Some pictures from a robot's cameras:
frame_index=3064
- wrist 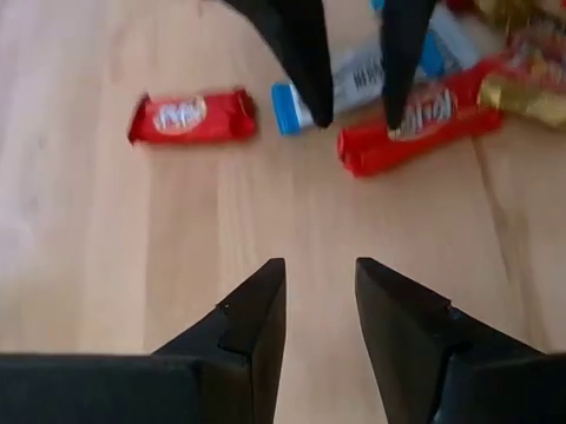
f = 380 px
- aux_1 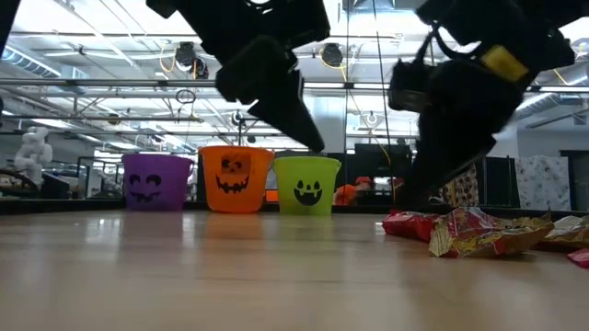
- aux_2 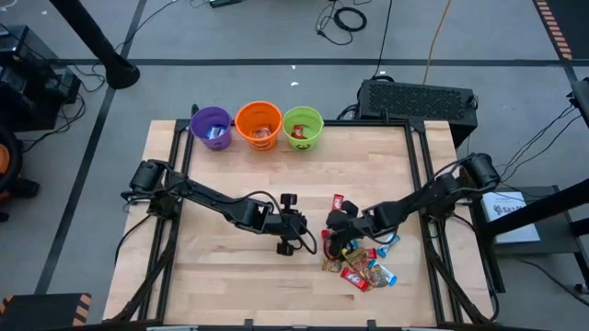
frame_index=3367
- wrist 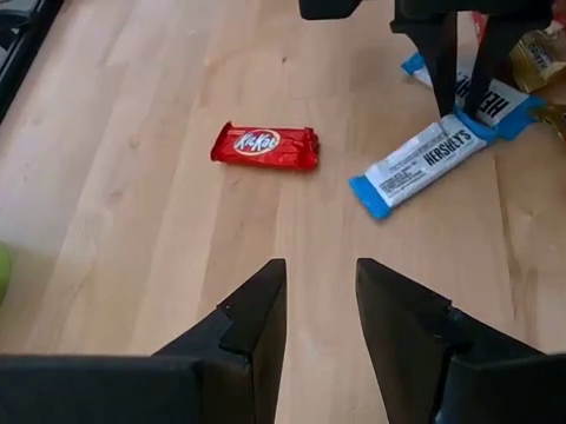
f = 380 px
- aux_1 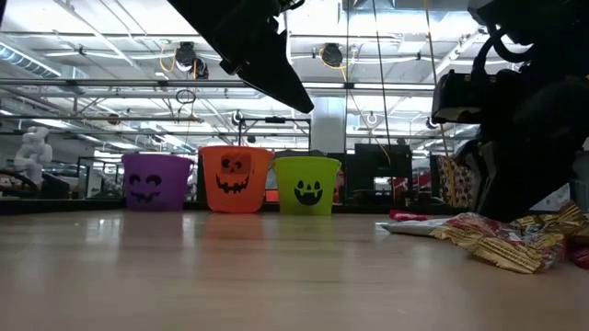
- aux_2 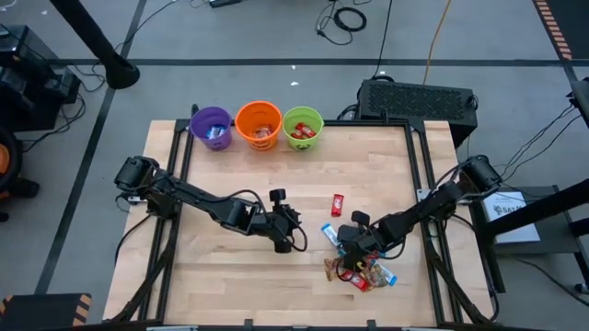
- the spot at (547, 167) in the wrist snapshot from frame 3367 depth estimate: 223 millimeters
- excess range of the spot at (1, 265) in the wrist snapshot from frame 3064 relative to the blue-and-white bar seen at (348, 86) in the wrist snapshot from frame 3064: 57 millimeters
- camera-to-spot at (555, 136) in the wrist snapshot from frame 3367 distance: 230 millimeters
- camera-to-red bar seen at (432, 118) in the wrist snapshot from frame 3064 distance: 179 millimeters
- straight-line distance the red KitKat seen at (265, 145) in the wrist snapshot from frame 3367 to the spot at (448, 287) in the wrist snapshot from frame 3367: 155 millimeters
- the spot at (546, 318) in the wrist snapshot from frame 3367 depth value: 191 millimeters
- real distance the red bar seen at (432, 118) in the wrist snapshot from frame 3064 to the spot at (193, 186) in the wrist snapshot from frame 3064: 138 millimeters
